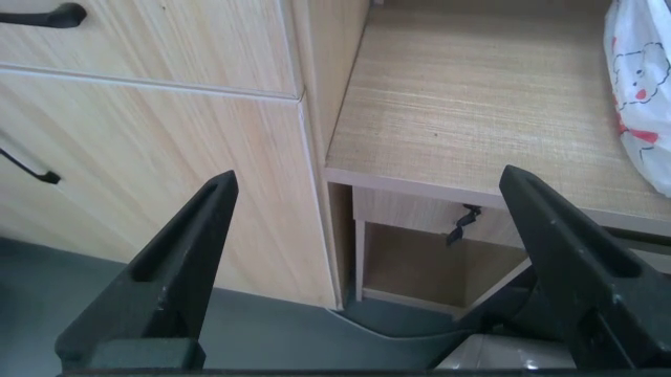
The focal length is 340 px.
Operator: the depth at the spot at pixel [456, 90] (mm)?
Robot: 411
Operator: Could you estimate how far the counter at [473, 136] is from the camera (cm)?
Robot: 37.4
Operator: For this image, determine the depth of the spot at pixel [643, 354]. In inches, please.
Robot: 2.6
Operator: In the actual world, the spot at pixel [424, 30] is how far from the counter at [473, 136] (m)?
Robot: 0.193
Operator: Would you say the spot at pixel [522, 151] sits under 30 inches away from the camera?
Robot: Yes.
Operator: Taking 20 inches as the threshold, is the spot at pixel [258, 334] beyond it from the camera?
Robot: Yes.
